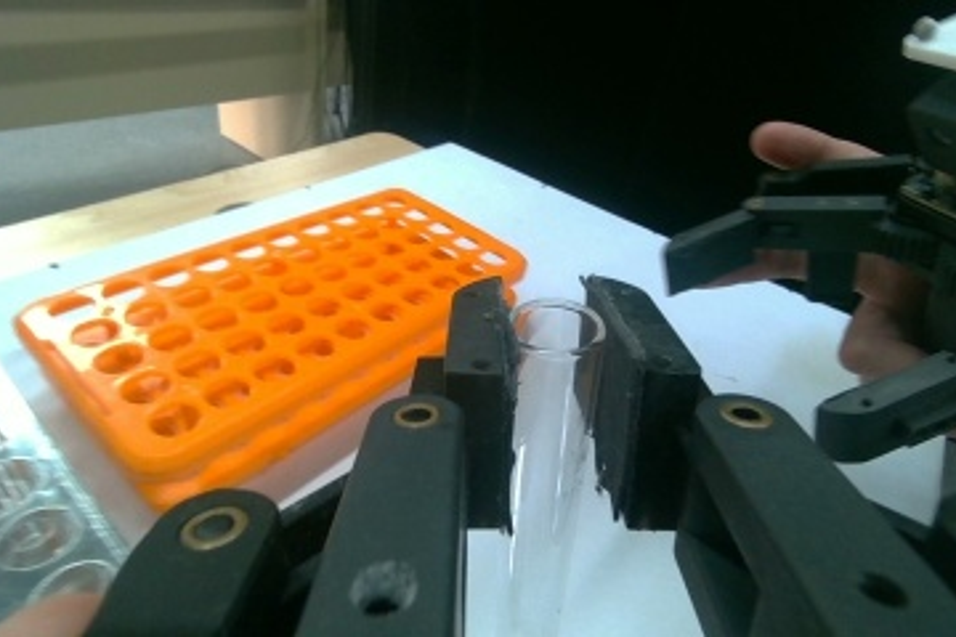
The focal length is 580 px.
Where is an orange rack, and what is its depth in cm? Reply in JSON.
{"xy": [213, 351], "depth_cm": 25.6}
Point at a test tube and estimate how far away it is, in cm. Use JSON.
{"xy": [558, 325], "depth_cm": 10.0}
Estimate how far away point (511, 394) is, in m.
0.085
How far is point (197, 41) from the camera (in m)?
1.474
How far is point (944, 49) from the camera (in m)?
0.184
